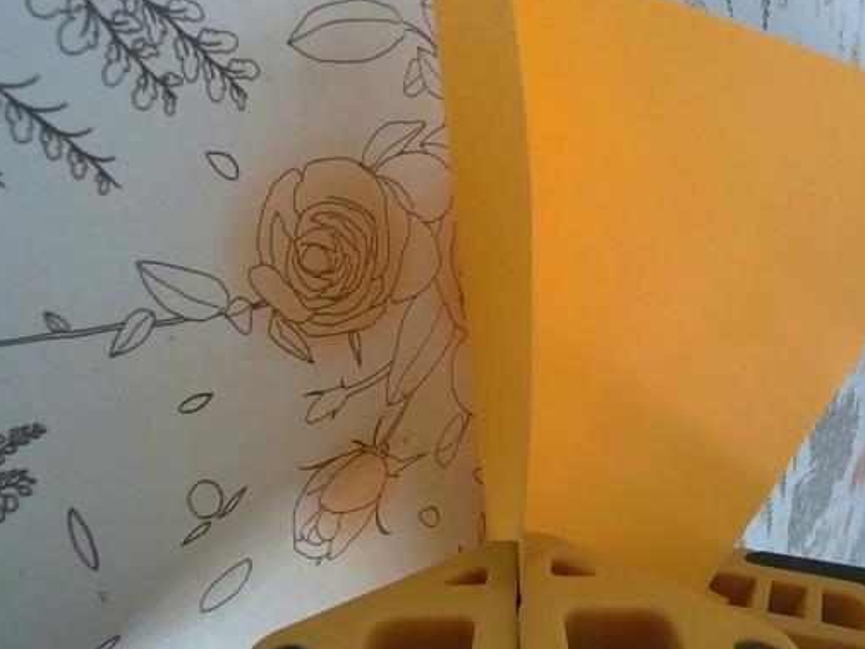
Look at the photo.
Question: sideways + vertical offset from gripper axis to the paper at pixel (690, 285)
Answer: Correction is 0.028 m right and 0.029 m up.

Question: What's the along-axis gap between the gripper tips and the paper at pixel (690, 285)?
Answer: Roughly 0.035 m ahead of the tips.

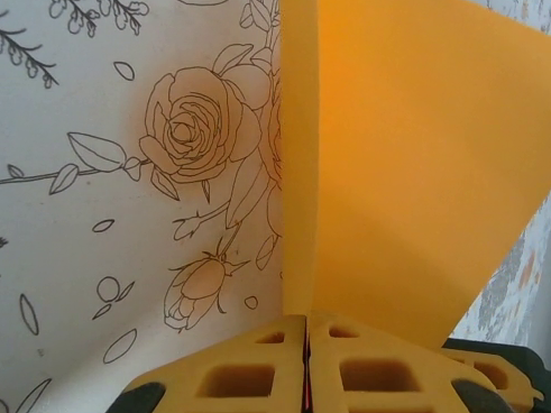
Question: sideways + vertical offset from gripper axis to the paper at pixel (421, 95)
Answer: Correction is 0.028 m right and 0.041 m up.

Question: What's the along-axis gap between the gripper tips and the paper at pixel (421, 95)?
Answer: Roughly 0.037 m ahead of the tips.

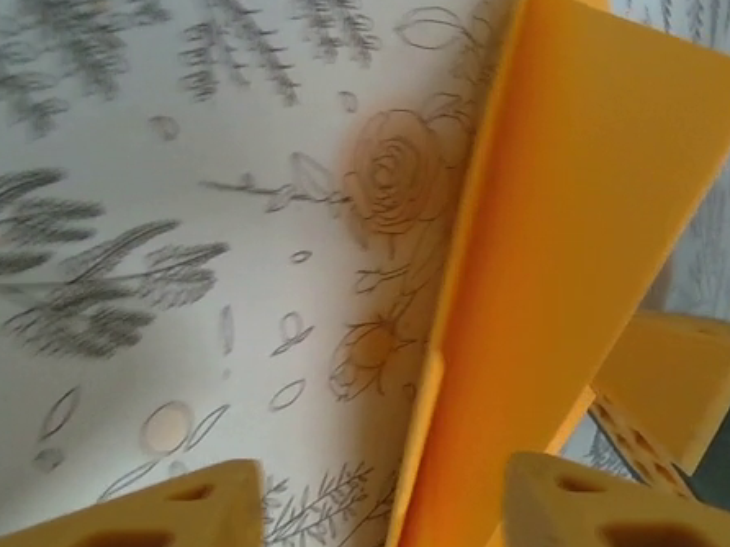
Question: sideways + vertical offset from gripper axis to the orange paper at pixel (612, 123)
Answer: Correction is 0.041 m right and 0.042 m up.

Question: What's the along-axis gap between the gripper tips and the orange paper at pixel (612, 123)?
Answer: Roughly 0.045 m ahead of the tips.

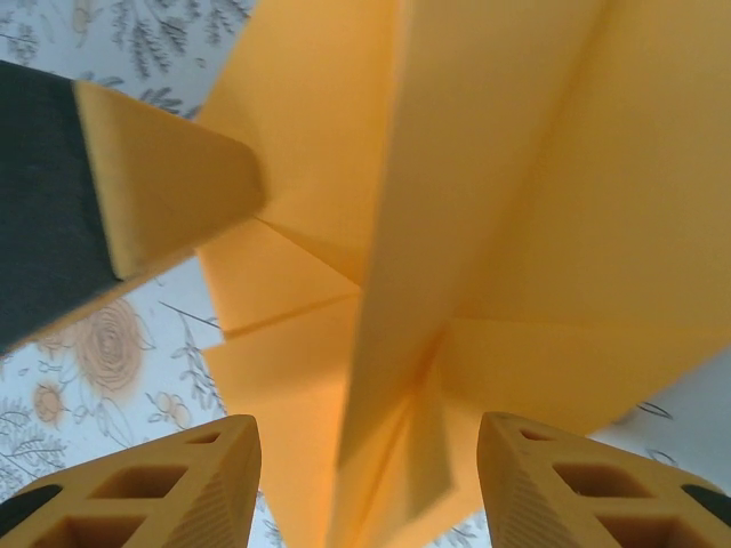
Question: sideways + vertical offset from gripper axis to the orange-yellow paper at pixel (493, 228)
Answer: Correction is 0.027 m right and 0.038 m up.

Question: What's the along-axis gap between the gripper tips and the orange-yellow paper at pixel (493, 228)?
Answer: Roughly 0.022 m ahead of the tips.

